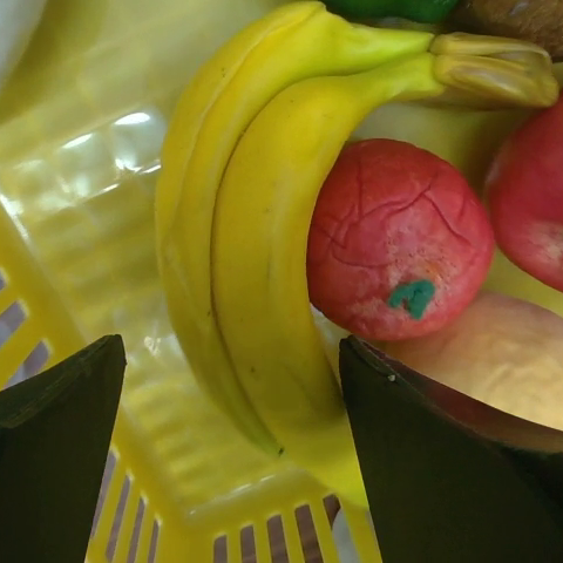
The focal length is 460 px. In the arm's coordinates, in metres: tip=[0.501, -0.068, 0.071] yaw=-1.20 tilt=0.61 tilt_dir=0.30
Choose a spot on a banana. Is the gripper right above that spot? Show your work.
Banana: pixel (248, 211)
Spot straight below the gripper: (229, 344)
Gap right in the image ≈ 0.004 m
Gap up in the image ≈ 0.044 m
Image right, in the arm's axes = (cos(yaw), sin(yaw)) = (cos(-1.20), sin(-1.20)) = (0.362, -0.932)
Image up, in the arm's axes = (-sin(yaw), cos(yaw)) = (0.932, 0.362)
Move = gap right × image right + gap up × image up = 0.004 × (0.362, -0.932) + 0.044 × (0.932, 0.362) = (0.042, 0.012) m
New position = tip + move = (0.501, -0.068) + (0.042, 0.012) = (0.543, -0.056) m
Distance to move = √(0.042² + 0.012²) = 0.044 m
Lined up (within 0.02 m)? 0.044 ≥ 0.02, so no
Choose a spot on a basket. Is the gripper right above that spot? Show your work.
Basket: pixel (25, 199)
Spot straight below the gripper: (229, 344)
Gap right in the image ≈ -0.075 m
Gap up in the image ≈ 0.043 m
Image right, in the arm's axes = (cos(yaw), sin(yaw)) = (cos(-1.20), sin(-1.20)) = (0.362, -0.932)
Image up, in the arm's axes = (-sin(yaw), cos(yaw)) = (0.932, 0.362)
Move = gap right × image right + gap up × image up = -0.075 × (0.362, -0.932) + 0.043 × (0.932, 0.362) = (0.013, 0.085) m
New position = tip + move = (0.501, -0.068) + (0.013, 0.085) = (0.514, 0.017) m
Distance to move = √(0.013² + 0.085²) = 0.086 m
Lined up (within 0.02 m)? 0.086 ≥ 0.02, so no
